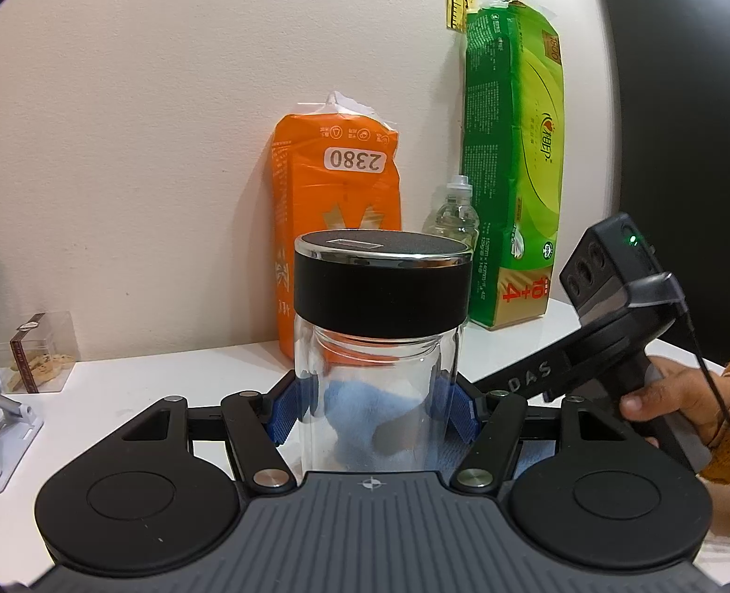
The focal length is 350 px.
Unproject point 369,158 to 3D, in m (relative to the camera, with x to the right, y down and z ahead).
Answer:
(0.005, -0.150, 0.358)

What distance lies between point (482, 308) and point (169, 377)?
0.443 metres

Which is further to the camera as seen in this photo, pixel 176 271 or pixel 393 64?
pixel 393 64

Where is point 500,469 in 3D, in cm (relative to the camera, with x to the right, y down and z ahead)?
(2.8, 3.7, 6.3)

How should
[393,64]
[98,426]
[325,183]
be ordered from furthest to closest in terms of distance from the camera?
[393,64]
[325,183]
[98,426]

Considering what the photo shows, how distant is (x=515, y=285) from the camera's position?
49.6 centimetres

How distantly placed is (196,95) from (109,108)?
4.44 inches

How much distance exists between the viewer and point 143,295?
1.199 feet

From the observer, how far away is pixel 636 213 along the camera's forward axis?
704 mm

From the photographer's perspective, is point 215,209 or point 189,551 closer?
point 189,551

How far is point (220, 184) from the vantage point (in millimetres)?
375

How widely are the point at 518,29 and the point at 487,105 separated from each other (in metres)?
0.144

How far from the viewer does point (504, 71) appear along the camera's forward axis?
0.401 meters

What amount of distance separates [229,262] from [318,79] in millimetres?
262

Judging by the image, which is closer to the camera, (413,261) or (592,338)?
(413,261)

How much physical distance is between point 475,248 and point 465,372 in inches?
8.26

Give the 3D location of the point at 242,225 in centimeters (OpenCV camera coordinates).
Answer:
(-15.0, -8.7, 40.2)

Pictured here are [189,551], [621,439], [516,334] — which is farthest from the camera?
[516,334]

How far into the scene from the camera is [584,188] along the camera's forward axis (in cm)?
69.6

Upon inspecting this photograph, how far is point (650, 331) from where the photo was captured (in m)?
0.134

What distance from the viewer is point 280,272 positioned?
371 mm

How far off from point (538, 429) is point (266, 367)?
33.8cm

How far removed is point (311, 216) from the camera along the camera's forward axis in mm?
344
